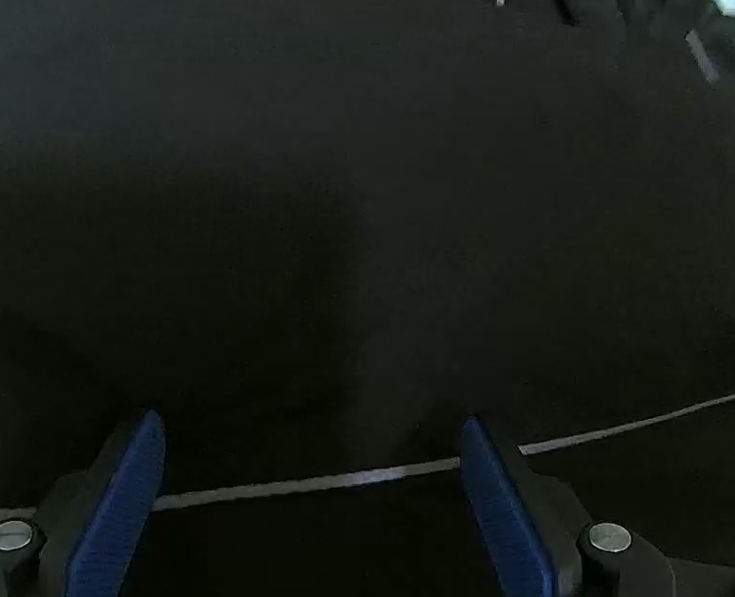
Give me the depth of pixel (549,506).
It's roughly 9 cm from the lens.
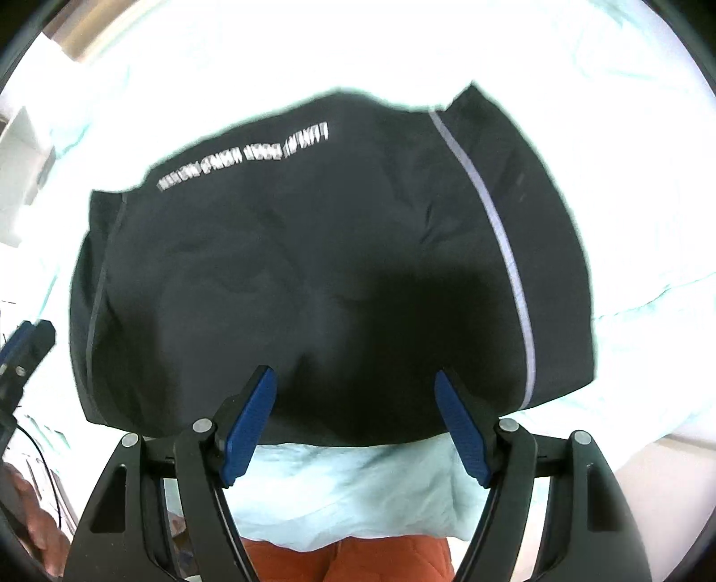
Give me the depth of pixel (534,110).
It's roughly 22 cm from the lens.
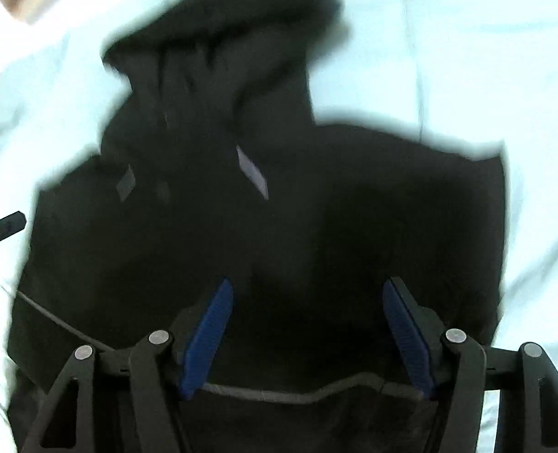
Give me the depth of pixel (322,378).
It's roughly 15 cm from the lens.
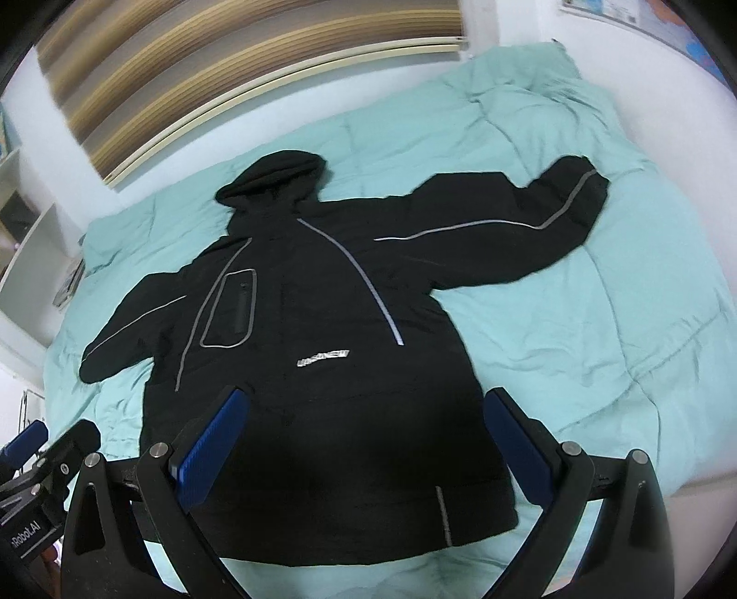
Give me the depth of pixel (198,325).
It's roughly 48 cm from the lens.
